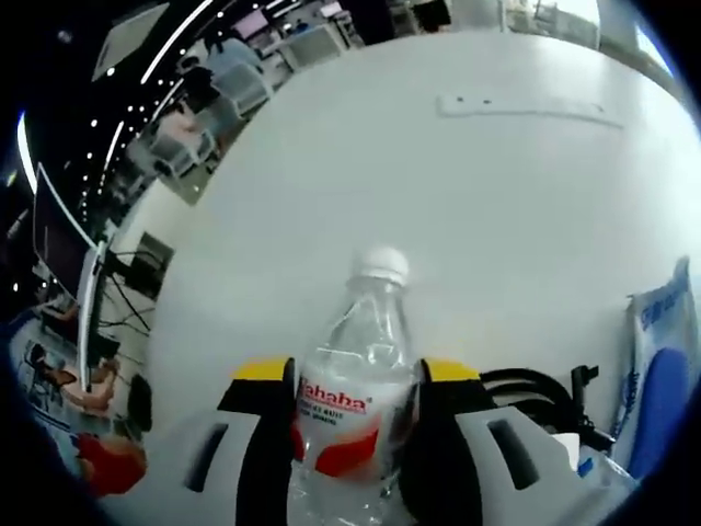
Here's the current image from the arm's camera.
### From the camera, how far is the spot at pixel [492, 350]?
That's 0.106 m.

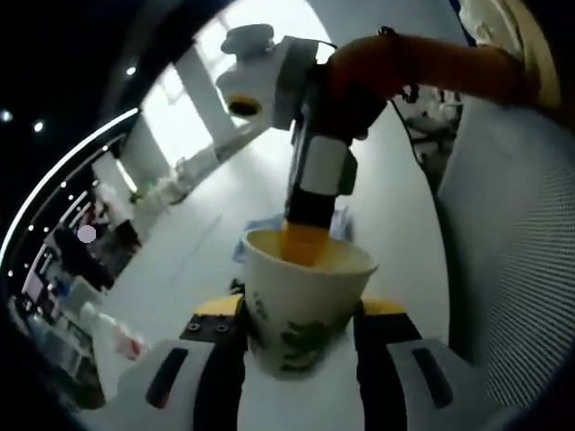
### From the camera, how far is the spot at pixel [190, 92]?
That's 2.495 m.

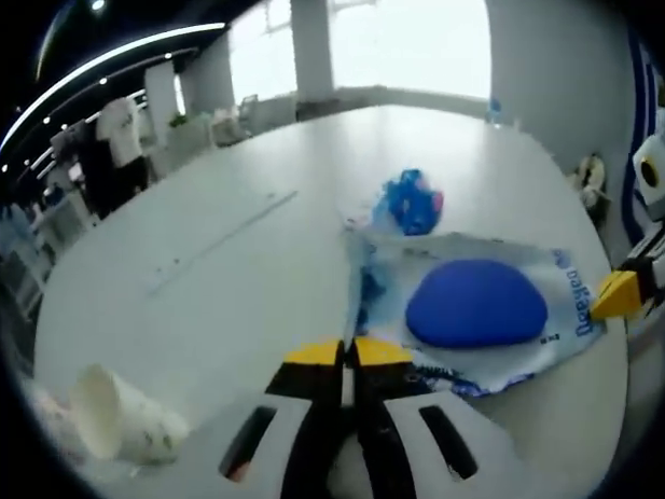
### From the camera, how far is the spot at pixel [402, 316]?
That's 0.133 m.

